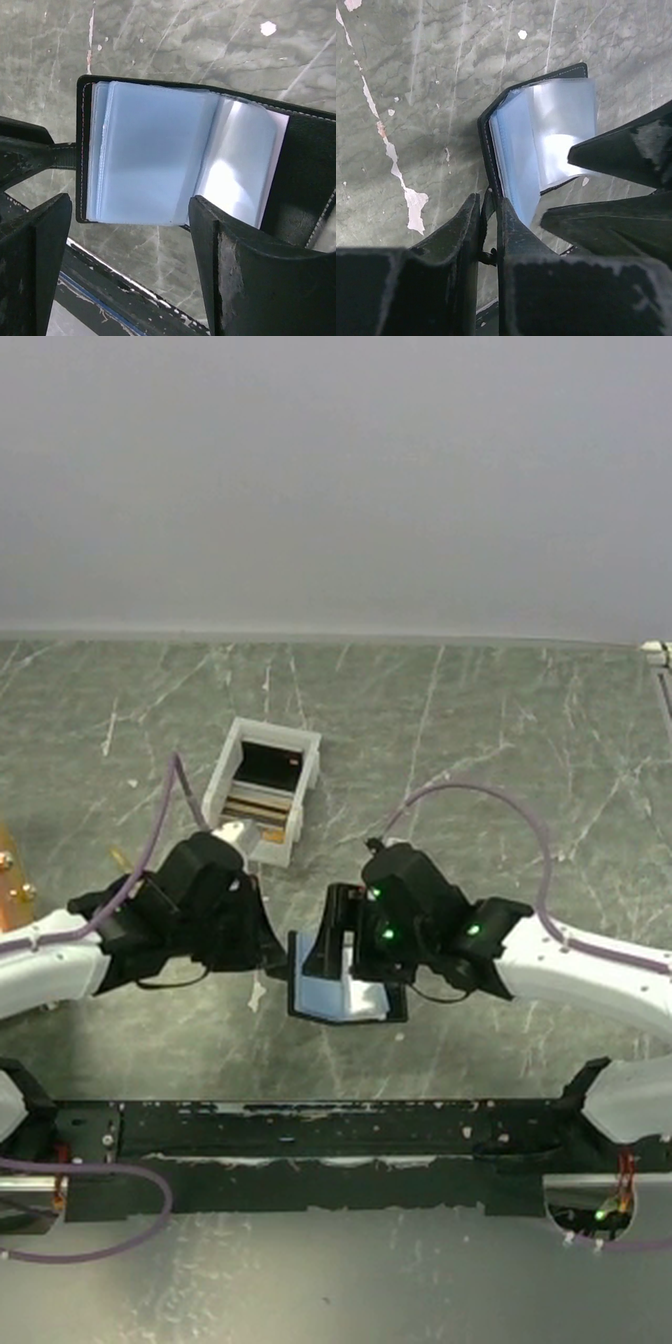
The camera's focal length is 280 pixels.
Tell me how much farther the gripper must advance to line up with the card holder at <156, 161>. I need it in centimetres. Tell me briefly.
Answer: I'd say 2.7 centimetres.
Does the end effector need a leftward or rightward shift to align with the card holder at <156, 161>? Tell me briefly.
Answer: right
